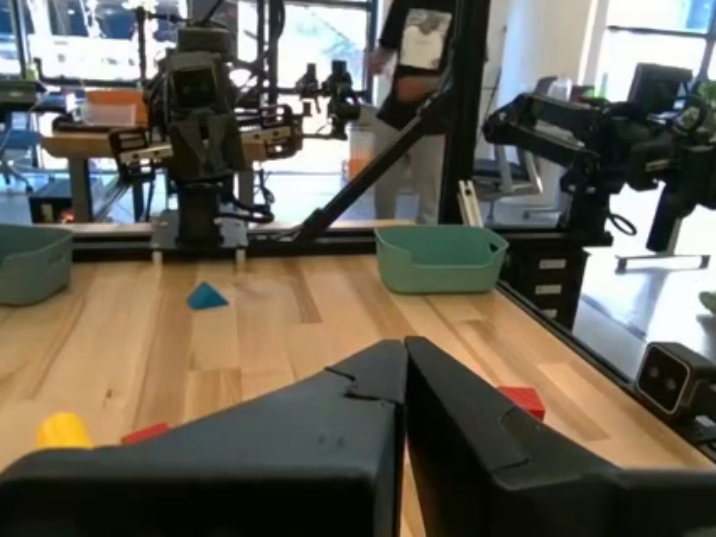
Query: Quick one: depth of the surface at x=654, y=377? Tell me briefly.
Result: Looking through the camera, the surface at x=654, y=377 is about 17.2 inches away.
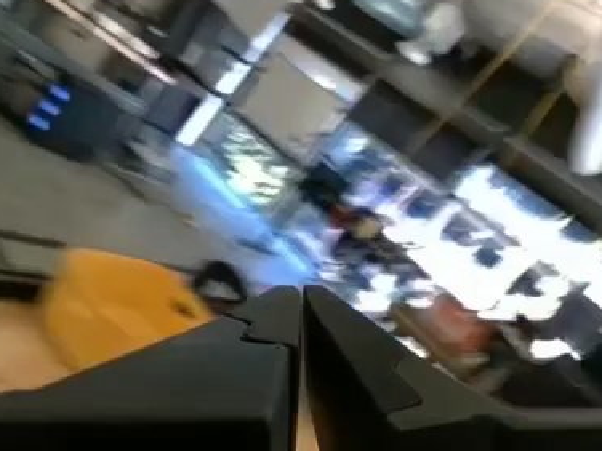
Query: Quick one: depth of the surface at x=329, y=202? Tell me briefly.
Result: Looking through the camera, the surface at x=329, y=202 is about 178.5 inches away.
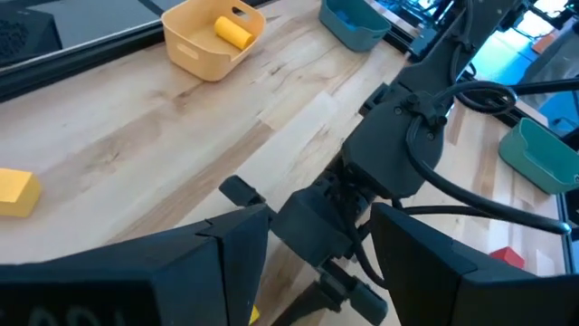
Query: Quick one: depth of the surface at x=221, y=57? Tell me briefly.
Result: Looking through the camera, the surface at x=221, y=57 is about 15.6 inches away.
